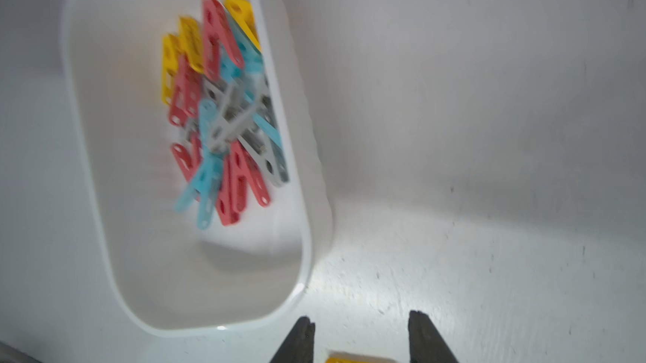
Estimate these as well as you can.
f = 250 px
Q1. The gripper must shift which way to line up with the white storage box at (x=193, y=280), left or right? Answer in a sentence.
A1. The white storage box at (x=193, y=280) lies to the gripper's left.

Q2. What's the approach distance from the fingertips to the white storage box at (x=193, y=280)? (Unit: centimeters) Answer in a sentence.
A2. Depth-wise, along the approach, the white storage box at (x=193, y=280) lies in front of the fingers by 8 cm.

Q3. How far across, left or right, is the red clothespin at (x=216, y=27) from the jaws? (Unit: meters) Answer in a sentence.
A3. The side-to-side move that centers the gripper on the red clothespin at (x=216, y=27) is 0.09 m left.

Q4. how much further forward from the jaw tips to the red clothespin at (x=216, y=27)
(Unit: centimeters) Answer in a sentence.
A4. Ignoring sideways offset, the red clothespin at (x=216, y=27) is ahead of the fingertips along the gripper's axis by 15 cm.

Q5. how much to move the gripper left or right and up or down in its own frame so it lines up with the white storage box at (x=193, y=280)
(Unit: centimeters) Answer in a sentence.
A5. Aligning the claw with the white storage box at (x=193, y=280) in the end effector's frame takes 12 cm left and 7 cm down.

